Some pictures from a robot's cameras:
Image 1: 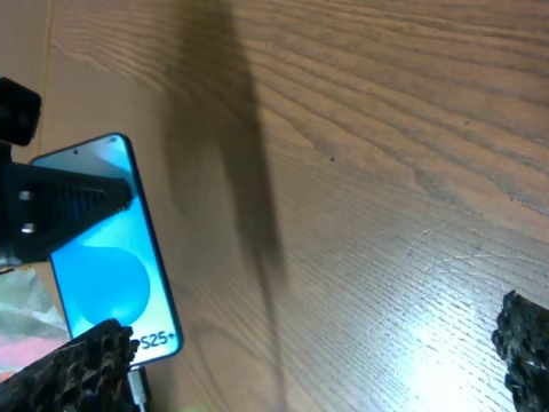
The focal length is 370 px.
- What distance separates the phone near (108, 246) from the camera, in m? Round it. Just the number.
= 0.26
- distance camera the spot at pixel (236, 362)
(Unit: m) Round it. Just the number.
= 0.34
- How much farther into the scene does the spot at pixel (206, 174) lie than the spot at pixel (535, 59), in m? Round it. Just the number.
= 0.19
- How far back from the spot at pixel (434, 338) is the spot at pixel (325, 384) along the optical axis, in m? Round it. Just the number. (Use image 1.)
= 0.06
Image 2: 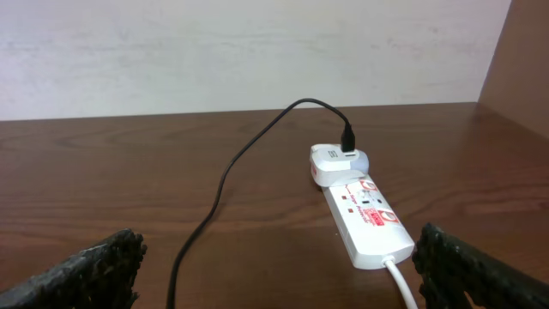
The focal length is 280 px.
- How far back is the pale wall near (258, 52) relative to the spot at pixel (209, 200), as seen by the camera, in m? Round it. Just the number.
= 0.19
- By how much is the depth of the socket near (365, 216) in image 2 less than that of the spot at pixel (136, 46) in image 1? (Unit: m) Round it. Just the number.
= 0.15
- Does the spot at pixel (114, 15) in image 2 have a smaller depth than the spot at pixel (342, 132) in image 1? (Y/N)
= N
